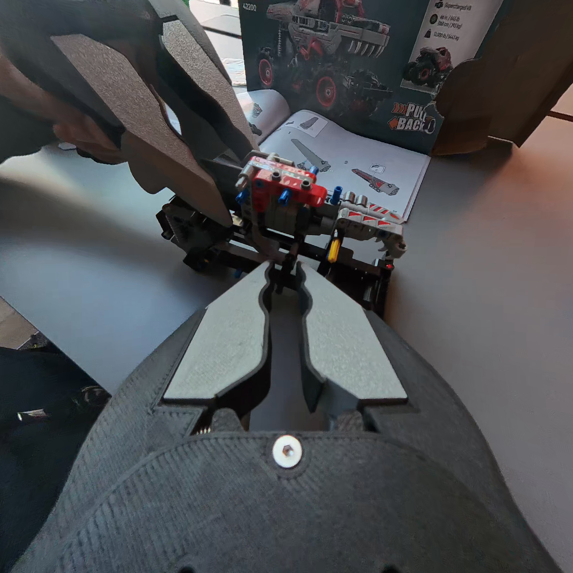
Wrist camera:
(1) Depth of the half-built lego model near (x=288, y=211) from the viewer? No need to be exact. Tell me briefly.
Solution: Estimated at 5 inches.
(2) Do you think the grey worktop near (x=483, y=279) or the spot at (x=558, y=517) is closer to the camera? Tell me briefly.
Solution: The nearer one is the spot at (x=558, y=517).
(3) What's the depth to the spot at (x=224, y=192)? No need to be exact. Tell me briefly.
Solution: About 6 inches.
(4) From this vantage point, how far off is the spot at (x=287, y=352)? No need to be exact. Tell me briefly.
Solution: The camera is 7 inches from the spot at (x=287, y=352).
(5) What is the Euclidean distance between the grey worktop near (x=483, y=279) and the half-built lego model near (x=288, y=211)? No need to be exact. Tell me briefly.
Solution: It's about 7 inches.
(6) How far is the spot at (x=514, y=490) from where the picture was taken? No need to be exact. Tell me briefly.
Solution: 5 inches.
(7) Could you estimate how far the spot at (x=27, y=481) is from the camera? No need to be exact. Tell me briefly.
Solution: It's 6 inches away.
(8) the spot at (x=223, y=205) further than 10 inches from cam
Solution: no
